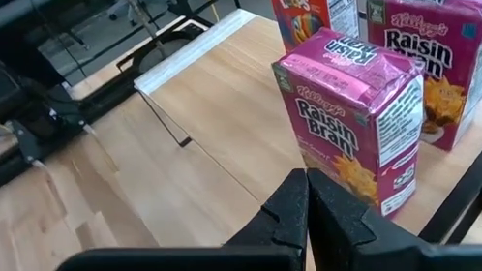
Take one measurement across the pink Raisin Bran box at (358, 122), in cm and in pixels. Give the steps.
Real size ≈ 8.3 cm
Opposite edges: (282, 96), (417, 143)
Size in pixels = √((417 - 282)² + (143 - 96)²) = 143 px
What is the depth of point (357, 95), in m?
0.14
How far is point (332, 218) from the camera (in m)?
0.07
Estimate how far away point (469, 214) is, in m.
0.34
